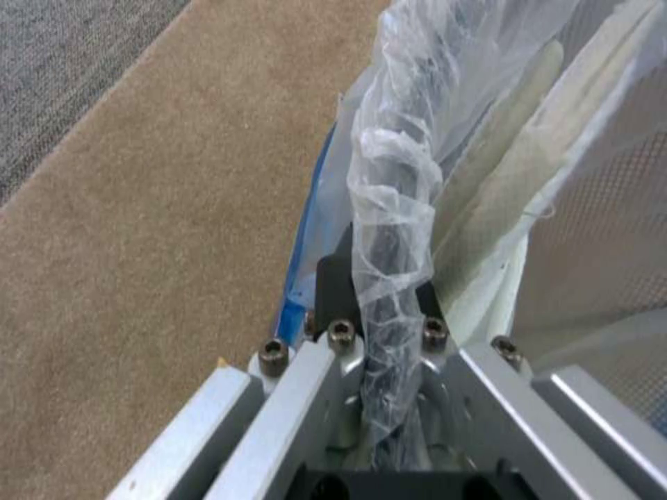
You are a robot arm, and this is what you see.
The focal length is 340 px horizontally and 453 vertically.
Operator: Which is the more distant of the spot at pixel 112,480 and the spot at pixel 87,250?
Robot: The spot at pixel 87,250
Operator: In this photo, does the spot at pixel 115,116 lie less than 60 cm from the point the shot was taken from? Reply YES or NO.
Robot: YES
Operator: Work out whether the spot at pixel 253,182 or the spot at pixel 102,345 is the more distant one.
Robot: The spot at pixel 253,182
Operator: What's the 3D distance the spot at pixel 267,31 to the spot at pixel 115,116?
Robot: 20.9 cm
